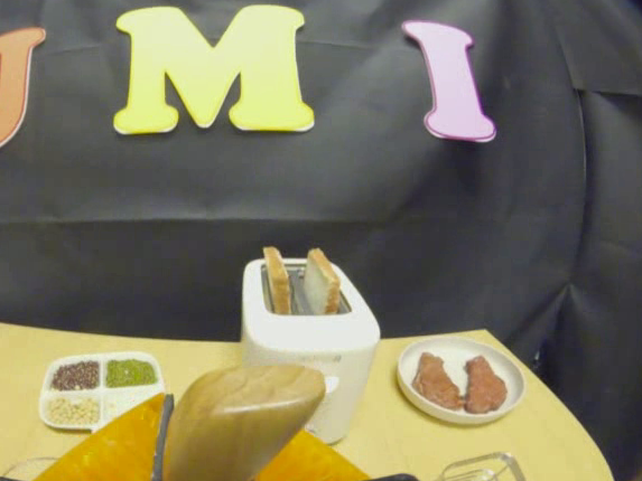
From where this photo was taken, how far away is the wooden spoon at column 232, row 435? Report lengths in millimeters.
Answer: 65
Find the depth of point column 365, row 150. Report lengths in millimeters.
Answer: 647
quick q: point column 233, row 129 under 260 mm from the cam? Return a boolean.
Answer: False
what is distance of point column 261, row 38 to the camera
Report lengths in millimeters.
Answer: 578
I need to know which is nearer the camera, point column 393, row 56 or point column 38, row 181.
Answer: point column 38, row 181
